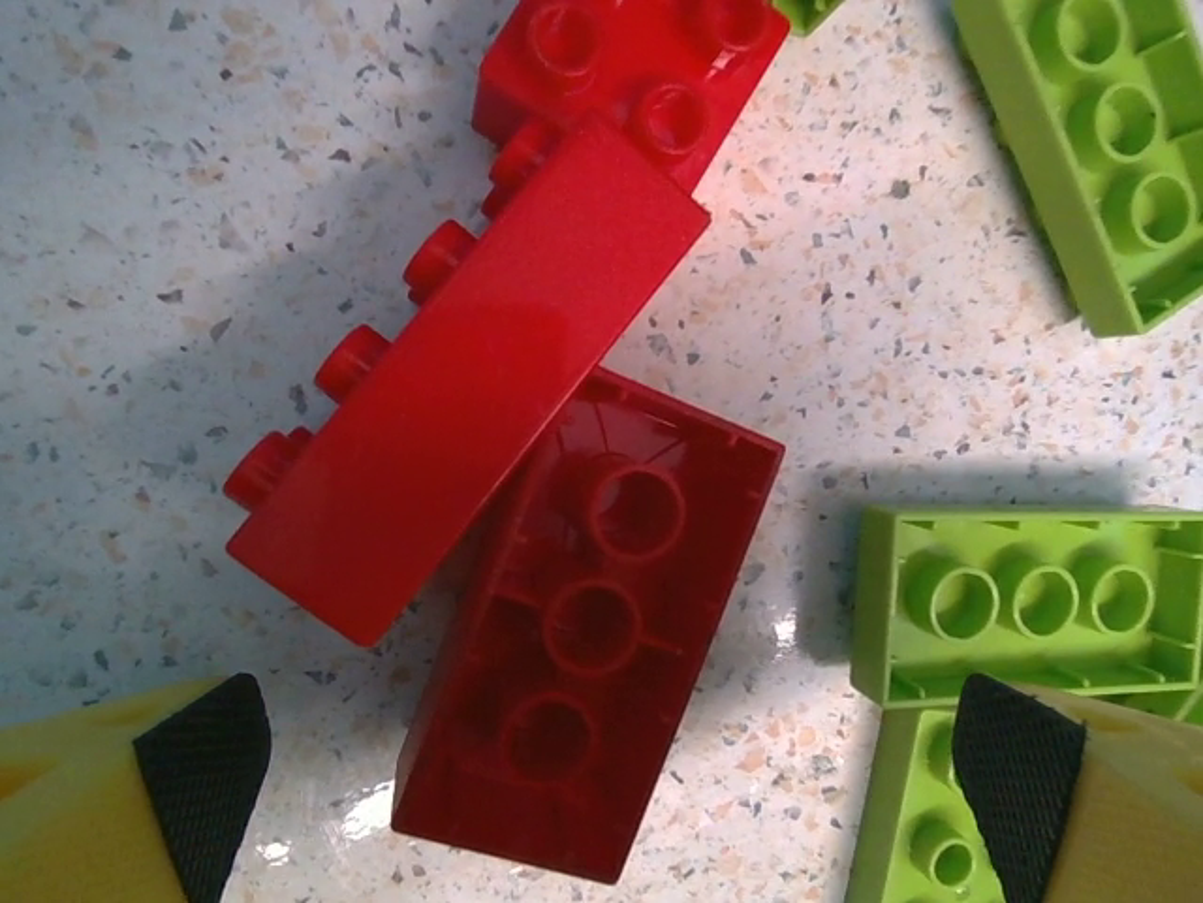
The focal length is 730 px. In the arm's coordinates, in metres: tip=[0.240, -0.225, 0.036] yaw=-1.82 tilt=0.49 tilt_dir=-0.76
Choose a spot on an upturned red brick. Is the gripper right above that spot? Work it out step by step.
Upturned red brick: pixel (593, 631)
Spot straight below the gripper: (601, 702)
Gap right in the image ≈ -0.001 m
Gap up in the image ≈ 0.010 m
Image right, in the arm's axes = (cos(yaw), sin(yaw)) = (cos(-1.82), sin(-1.82)) = (-0.247, -0.969)
Image up, in the arm's axes = (-sin(yaw), cos(yaw)) = (0.969, -0.247)
Move = gap right × image right + gap up × image up = -0.001 × (-0.247, -0.969) + 0.010 × (0.969, -0.247) = (0.010, -0.002) m
New position = tip + move = (0.240, -0.225) + (0.010, -0.002) = (0.250, -0.227) m
Distance to move = √(0.010² + (-0.002)²) = 0.010 m
Lined up (within 0.02 m)? 0.010 < 0.02, so yes
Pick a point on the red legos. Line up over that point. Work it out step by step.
Red legos: pixel (472, 377)
Spot straight below the gripper: (601, 702)
Gap right in the image ≈ -0.017 m
Gap up in the image ≈ 0.043 m
Image right, in the arm's axes = (cos(yaw), sin(yaw)) = (cos(-1.82), sin(-1.82)) = (-0.247, -0.969)
Image up, in the arm's axes = (-sin(yaw), cos(yaw)) = (0.969, -0.247)
Move = gap right × image right + gap up × image up = -0.017 × (-0.247, -0.969) + 0.043 × (0.969, -0.247) = (0.046, 0.006) m
New position = tip + move = (0.240, -0.225) + (0.046, 0.006) = (0.286, -0.219) m
Distance to move = √(0.046² + 0.006²) = 0.046 m
Lined up before the move (within 0.02 m)? 0.046 ≥ 0.02, so no
